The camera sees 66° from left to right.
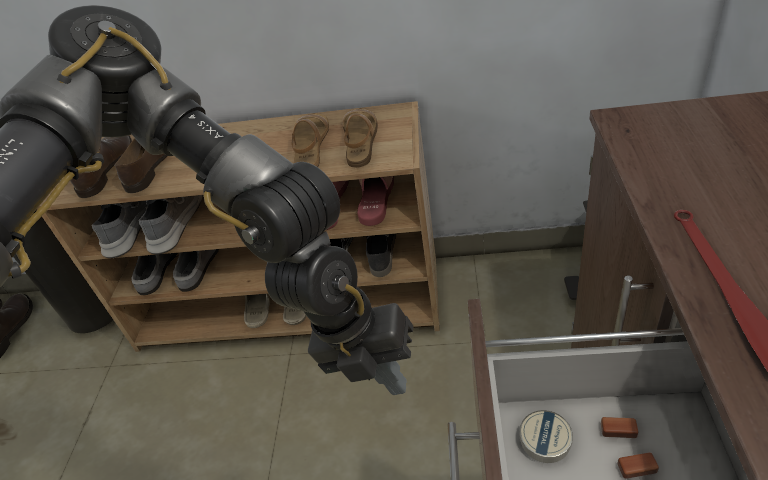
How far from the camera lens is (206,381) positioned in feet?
5.92

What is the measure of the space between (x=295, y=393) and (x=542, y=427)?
39.00 inches

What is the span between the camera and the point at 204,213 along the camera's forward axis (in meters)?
1.72

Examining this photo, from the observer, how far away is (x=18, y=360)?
1.98 meters

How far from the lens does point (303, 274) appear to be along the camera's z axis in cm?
57.0

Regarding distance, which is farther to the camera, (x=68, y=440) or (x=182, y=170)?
(x=68, y=440)

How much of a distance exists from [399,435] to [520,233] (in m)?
0.79

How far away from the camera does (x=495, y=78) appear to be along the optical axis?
63.29 inches

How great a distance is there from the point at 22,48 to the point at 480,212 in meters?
1.40

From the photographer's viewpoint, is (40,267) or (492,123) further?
(40,267)

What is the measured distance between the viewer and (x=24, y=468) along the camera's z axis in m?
1.67

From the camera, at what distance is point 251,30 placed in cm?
153.5

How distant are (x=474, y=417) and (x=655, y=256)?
0.89 meters

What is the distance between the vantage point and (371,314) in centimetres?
65.0

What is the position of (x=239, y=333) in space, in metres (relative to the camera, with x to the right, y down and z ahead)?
(-0.459, 0.297, 1.870)

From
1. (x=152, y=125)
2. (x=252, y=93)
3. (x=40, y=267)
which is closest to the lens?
(x=152, y=125)

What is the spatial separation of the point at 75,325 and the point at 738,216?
1.97 m

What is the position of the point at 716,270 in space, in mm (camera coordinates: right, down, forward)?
(446, 41, 790)

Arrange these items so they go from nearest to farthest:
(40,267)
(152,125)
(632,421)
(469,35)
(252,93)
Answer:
(152,125)
(632,421)
(469,35)
(252,93)
(40,267)

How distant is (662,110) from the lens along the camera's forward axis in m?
1.09

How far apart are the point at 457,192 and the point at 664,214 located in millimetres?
1011

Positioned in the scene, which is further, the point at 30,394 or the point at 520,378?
the point at 30,394

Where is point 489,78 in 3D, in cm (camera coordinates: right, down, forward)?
(28.8, -44.1, 160.8)
